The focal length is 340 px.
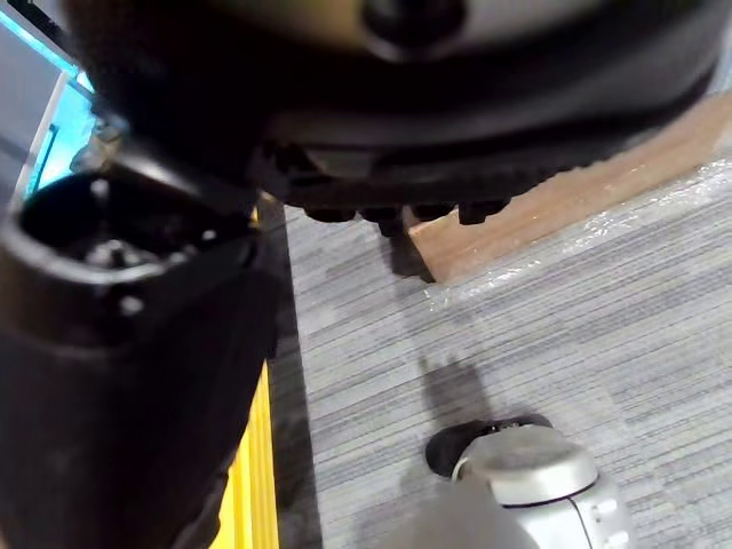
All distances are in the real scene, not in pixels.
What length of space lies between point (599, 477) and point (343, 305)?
58.1 cm

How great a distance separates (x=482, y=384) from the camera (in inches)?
23.40

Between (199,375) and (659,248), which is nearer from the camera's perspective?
(199,375)

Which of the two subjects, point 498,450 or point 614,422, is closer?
point 498,450

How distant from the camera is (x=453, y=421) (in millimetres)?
589

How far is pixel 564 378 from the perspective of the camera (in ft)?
1.823

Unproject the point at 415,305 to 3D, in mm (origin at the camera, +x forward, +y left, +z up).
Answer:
(692, -75, -49)

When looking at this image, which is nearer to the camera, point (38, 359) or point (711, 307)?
point (38, 359)

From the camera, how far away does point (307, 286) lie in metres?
0.813

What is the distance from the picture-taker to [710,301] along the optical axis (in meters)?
0.526

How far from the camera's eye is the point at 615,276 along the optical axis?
0.585 m

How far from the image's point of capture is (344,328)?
732mm

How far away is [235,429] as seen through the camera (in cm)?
7.2

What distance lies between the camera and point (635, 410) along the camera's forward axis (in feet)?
1.674

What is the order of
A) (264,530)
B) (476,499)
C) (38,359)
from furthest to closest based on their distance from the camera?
(264,530) → (476,499) → (38,359)

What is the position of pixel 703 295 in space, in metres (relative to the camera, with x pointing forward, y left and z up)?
(0.532, -0.498, -0.021)

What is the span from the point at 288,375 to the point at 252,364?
0.715m

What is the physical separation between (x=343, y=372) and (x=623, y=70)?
692 millimetres

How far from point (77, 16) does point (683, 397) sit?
0.684m

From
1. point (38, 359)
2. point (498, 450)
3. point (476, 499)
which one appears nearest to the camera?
point (38, 359)

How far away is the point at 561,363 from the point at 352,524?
440 mm

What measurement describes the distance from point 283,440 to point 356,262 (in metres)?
0.399

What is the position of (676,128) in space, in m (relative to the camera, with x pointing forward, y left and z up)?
(0.475, -0.409, 0.212)
